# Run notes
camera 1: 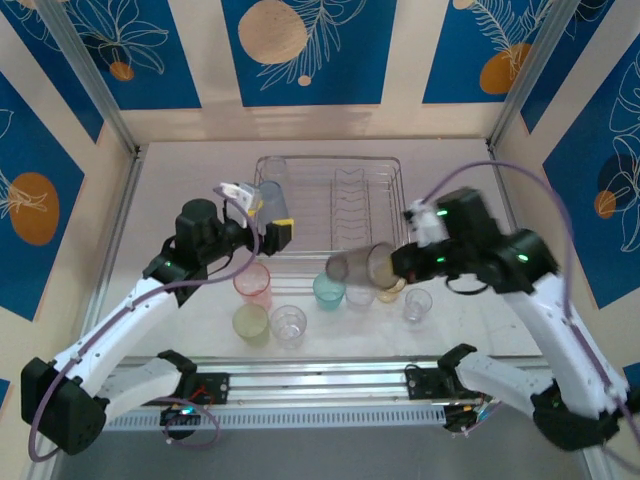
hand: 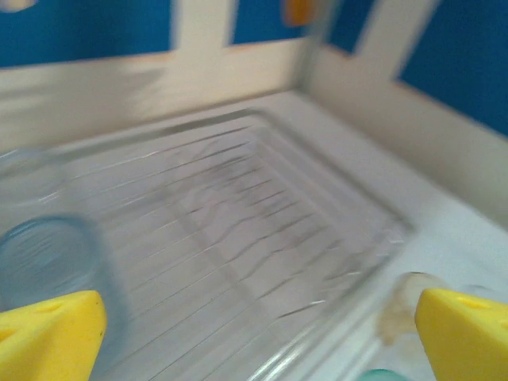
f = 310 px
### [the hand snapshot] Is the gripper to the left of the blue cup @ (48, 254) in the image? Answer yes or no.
no

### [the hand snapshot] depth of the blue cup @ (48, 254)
~20.4 cm

